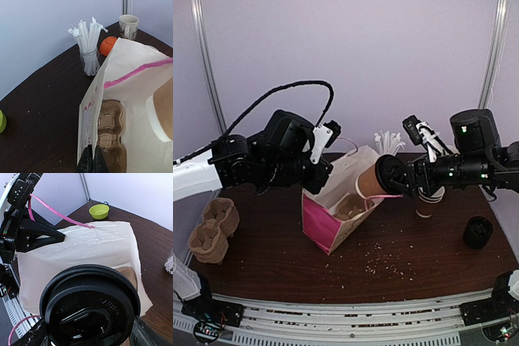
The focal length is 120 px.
(1) Work out how far the orange bowl located at (107,45) is from the camera's viewpoint. No need to be exact.
Solution: 52 cm
(2) which one is more distant the surface at (105,45) or the cream mug located at (128,24)
Solution: the surface at (105,45)
(3) Is the surface at (36,76) or the surface at (64,121) the nearer one?
Solution: the surface at (64,121)
(4) The surface at (75,9) vs the surface at (33,8): how much deeper into the scene is the first? No need to be exact.
Solution: 12 cm
(5) I'd like to know the distance between the cream mug located at (128,24) and the orange bowl located at (107,45). No need to be exact.
Solution: 13 cm
(6) Estimate the distance from the camera to the surface at (54,63). No need to be exact.
Solution: 58 cm
(7) how far apart the surface at (54,63) and the surface at (37,46)
No need to be exact.
Solution: 12 cm
